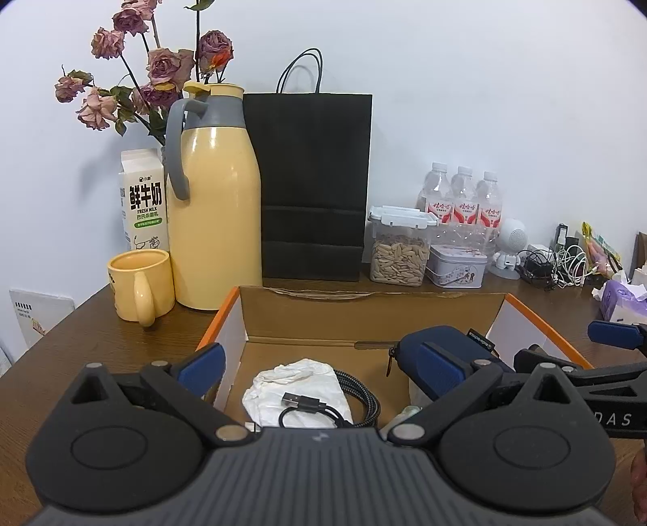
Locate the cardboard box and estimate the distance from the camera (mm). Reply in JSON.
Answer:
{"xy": [372, 295], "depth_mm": 322}

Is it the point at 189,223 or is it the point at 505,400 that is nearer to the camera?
the point at 505,400

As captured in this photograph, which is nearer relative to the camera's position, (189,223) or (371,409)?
(371,409)

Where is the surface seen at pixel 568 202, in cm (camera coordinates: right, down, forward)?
(67.0, -18.2, 59.8)

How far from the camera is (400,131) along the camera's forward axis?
559 mm

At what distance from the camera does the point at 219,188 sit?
1.171 feet

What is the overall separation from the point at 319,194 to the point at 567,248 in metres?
0.65

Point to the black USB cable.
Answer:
(307, 407)

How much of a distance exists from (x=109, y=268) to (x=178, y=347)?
0.488 ft

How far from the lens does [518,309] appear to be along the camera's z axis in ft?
0.98

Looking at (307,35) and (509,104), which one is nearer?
(307,35)

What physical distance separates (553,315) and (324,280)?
435 millimetres

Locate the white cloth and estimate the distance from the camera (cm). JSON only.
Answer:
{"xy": [283, 380], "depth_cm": 22.3}

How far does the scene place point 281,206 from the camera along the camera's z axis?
1.661ft

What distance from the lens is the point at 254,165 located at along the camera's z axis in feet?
1.30

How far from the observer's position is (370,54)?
1.635 feet

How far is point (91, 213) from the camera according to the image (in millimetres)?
600

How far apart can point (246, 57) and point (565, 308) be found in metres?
0.82

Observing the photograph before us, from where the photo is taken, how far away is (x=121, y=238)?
24.46 inches

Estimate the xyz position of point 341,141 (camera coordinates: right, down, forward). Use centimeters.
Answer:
(3.4, -21.1, 46.3)
